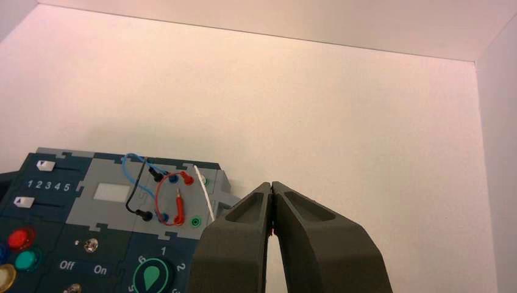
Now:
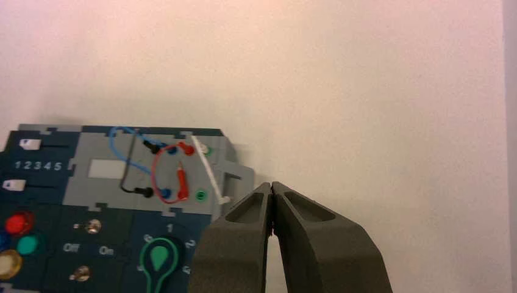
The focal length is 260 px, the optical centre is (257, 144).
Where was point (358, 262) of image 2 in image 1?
on the gripper
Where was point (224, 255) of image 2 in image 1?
on the gripper
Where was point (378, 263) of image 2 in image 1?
on the gripper
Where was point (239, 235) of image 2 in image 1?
on the gripper
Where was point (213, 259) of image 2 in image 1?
on the gripper
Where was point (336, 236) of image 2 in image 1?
on the gripper
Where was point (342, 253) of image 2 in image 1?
on the gripper
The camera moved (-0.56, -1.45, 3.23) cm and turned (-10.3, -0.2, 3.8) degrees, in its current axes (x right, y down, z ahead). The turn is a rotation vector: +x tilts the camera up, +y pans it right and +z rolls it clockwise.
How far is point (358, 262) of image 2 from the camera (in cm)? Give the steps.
Match in image 1: it moves with the camera, so can't triangulate
Estimated depth ≈ 6.9 cm
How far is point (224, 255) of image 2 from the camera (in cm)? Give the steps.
Match in image 1: it moves with the camera, so can't triangulate
Estimated depth ≈ 7.0 cm
